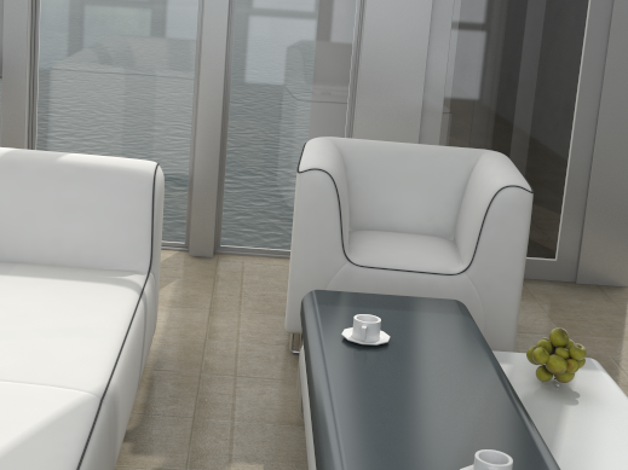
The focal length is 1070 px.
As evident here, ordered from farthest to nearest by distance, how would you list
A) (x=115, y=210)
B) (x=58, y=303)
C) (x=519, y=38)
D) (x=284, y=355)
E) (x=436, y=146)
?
(x=519, y=38) > (x=436, y=146) > (x=284, y=355) > (x=115, y=210) > (x=58, y=303)

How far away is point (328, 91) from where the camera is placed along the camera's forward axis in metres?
5.03

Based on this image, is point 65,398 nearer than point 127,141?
Yes

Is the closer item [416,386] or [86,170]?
[416,386]

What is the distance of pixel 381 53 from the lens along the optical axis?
16.0ft

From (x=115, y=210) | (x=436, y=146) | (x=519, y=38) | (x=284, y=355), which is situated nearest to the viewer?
(x=115, y=210)

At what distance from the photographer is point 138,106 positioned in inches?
197

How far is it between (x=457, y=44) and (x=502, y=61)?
0.72ft

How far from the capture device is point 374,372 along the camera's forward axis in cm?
280

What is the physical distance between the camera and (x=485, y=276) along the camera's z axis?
12.6 ft

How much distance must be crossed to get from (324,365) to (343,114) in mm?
2418

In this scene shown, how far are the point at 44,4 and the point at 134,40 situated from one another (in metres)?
0.45

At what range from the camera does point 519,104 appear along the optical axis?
5.00m

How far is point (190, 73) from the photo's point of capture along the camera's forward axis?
498 centimetres

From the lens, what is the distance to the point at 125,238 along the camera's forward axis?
11.5 ft

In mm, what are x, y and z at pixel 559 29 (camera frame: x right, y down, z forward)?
(1105, -932, 4921)

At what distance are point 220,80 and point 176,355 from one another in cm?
155

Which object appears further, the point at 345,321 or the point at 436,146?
the point at 436,146

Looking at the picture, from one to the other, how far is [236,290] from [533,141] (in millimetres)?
1558

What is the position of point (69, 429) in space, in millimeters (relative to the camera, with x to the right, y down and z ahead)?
(-535, 427, 2340)

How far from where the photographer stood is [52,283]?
10.7 ft

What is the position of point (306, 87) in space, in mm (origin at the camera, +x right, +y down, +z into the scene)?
(-35, -692, 5018)

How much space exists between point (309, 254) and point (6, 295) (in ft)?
3.76
